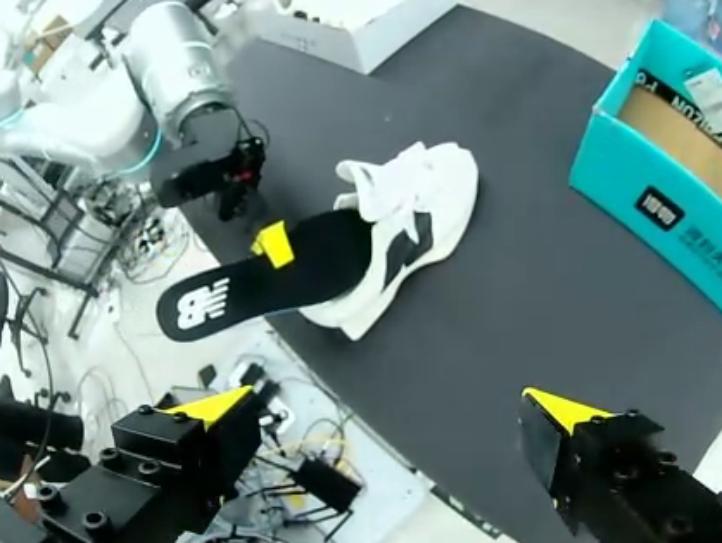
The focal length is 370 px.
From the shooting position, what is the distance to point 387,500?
3.160 ft

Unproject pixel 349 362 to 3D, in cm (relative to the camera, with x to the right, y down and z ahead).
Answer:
(-1.5, 11.4, 45.3)

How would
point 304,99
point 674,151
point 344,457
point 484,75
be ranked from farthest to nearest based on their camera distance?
1. point 344,457
2. point 304,99
3. point 484,75
4. point 674,151

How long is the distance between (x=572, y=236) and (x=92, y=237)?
207.7cm

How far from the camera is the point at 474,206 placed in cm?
46.9

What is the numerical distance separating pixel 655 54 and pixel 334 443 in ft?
4.102

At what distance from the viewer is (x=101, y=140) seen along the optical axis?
1.091 ft

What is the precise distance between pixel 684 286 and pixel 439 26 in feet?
2.100

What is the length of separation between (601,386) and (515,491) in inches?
6.44

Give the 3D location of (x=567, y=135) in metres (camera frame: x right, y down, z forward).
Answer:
(0.307, -0.205, 0.460)

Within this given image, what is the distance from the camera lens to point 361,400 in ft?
1.426

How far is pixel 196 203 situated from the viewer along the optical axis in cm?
62.1

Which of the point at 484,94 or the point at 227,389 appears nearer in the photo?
the point at 484,94

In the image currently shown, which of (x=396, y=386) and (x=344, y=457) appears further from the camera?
(x=344, y=457)

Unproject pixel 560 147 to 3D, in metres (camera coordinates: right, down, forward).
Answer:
(0.290, -0.183, 0.458)

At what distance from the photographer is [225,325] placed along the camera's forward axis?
313 mm

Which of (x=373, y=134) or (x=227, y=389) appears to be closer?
(x=373, y=134)

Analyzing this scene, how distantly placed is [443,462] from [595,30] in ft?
7.365

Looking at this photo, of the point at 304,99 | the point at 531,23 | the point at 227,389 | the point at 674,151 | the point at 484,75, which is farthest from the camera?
the point at 531,23

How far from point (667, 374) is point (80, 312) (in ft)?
8.163

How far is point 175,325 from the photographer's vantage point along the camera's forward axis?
0.298m

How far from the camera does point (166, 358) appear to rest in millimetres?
1467

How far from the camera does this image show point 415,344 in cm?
43.6
